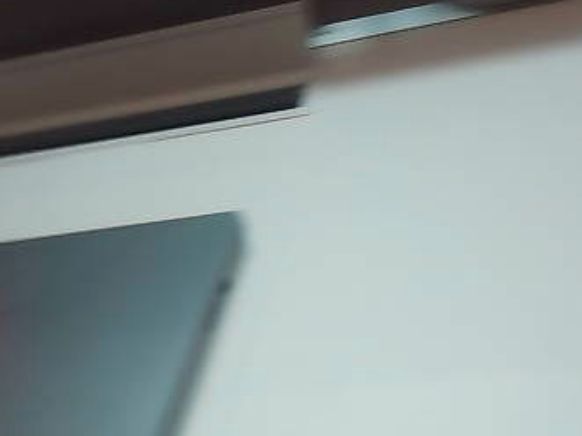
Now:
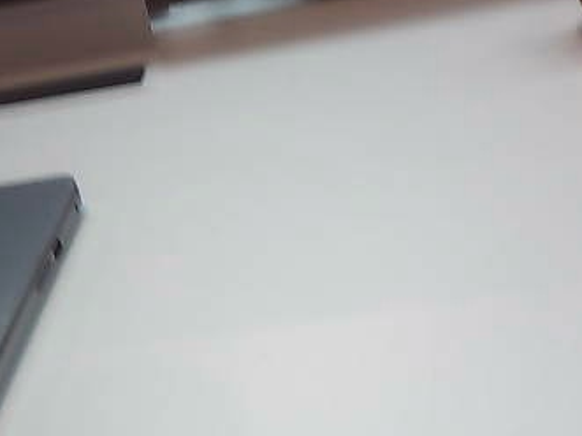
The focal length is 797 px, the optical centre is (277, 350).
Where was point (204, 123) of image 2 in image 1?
[364, 153]
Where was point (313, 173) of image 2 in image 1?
[478, 212]
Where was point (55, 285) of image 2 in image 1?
[223, 323]
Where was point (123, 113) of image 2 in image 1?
[284, 139]
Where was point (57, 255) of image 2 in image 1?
[225, 294]
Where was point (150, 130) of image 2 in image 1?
[310, 159]
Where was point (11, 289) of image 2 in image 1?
[186, 330]
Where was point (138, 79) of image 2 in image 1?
[297, 102]
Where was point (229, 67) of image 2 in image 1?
[388, 90]
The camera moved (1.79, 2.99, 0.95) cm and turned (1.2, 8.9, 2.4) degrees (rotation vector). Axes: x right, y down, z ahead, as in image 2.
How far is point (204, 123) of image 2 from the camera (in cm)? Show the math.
Match in image 1: (364, 153)
Lens distortion: small
Corrected for the turn = (364, 153) rotated by (-1.2, -8.9, -2.4) degrees = (232, 171)
Parallax in y = 171 - 123 = 48 px
Pixels from centre = 171 - 350 = -179 px
Depth = (focal length * move down - pixels from centre * move ahead) / parallax = (797 * 2.99 - (-179) * 0.95) / 48 = (2383.03 - (-170.05)) / 48 = 2553.08 / 48 = 53.2 cm
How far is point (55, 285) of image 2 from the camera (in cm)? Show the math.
Match in image 1: (223, 323)
Lens distortion: small
Corrected for the turn = (223, 323) rotated by (-1.2, -8.9, -2.4) degrees = (96, 344)
Parallax in y = 344 - 285 = 59 px
Pixels from centre = 344 - 350 = -6 px
Depth = (focal length * move down - pixels from centre * move ahead) / parallax = (797 * 2.99 - (-6) * 0.95) / 59 = (2383.03 - (-5.7)) / 59 = 2388.73 / 59 = 40.5 cm
